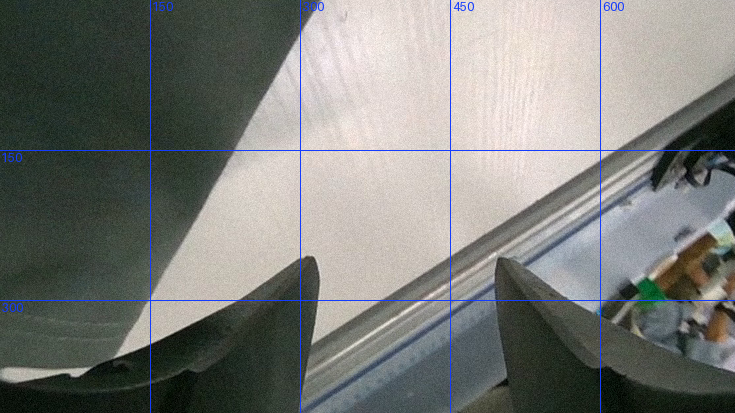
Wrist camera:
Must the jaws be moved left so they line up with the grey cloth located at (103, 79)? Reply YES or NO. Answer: YES.
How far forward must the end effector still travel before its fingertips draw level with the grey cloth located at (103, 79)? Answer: 0.014 m.
